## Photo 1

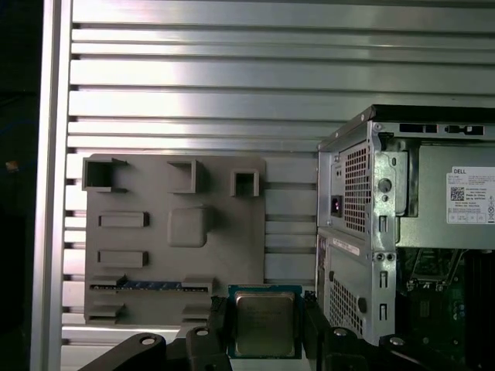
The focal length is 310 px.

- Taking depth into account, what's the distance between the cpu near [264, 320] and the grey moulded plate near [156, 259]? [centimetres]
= 25.6
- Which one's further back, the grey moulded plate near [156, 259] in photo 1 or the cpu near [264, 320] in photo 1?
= grey moulded plate
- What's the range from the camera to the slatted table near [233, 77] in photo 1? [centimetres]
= 38.6
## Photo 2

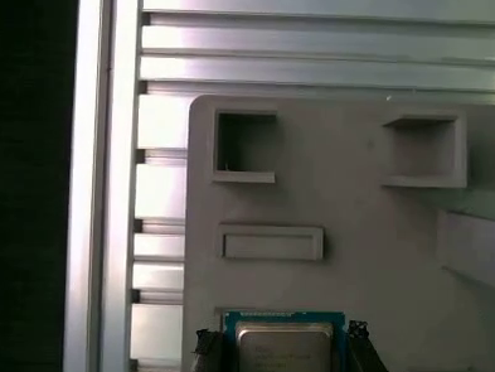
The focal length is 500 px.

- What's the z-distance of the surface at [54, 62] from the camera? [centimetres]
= 112.8
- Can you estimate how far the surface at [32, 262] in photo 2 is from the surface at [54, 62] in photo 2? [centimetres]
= 45.7
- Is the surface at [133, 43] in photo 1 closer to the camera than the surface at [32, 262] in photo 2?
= yes
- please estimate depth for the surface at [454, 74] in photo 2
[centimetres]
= 28.4
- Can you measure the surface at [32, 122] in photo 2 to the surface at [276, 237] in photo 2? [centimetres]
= 101.4
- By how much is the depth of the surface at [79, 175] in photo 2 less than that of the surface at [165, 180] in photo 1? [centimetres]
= 8.8
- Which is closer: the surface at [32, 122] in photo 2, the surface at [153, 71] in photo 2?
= surface at [153, 71] in photo 2
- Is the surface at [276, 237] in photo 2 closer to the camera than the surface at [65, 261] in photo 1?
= yes
